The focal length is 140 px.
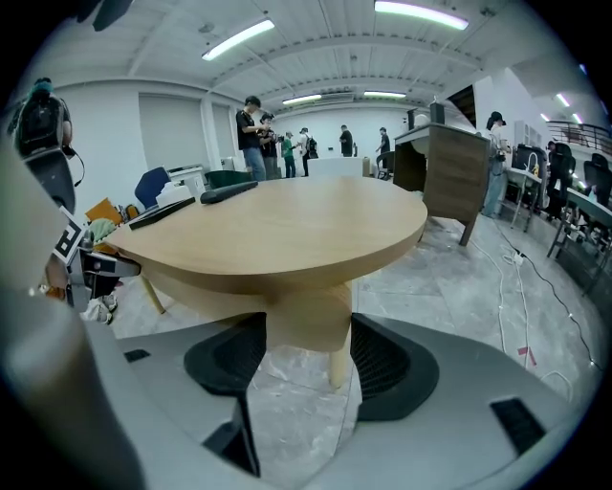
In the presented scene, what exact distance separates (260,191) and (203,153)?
3.949 m

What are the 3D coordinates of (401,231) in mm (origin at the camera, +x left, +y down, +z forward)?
(-67, -9, 88)

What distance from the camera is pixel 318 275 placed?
0.068 m

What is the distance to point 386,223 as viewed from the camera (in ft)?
0.330

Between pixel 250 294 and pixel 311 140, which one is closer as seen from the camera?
pixel 250 294

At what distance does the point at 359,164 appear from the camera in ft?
5.392

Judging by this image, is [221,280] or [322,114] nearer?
[221,280]

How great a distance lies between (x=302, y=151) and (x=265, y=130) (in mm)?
2322

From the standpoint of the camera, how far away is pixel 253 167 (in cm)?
211.1

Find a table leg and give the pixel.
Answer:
(338, 369)

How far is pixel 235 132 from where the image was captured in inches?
134.05

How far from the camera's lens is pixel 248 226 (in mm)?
121

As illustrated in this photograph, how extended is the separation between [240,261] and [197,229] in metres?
0.100

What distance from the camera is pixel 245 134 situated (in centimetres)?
187.1

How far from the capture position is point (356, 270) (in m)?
0.072

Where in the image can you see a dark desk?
(450, 171)

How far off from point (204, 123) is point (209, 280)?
14.403 feet

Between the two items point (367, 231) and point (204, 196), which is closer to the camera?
point (367, 231)

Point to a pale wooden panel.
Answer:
(307, 320)

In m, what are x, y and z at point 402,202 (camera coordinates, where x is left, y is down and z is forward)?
(-0.115, -0.048, 0.146)
